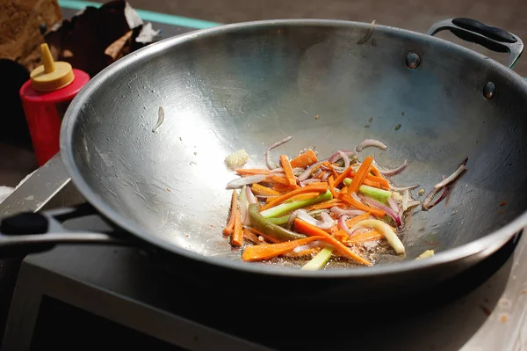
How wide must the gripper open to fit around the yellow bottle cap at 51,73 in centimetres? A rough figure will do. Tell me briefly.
It measures about 5cm.

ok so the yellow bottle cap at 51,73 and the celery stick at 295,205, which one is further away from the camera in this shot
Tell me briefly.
That would be the yellow bottle cap.

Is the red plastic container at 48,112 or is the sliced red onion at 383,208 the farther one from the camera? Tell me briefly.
The more distant is the red plastic container.

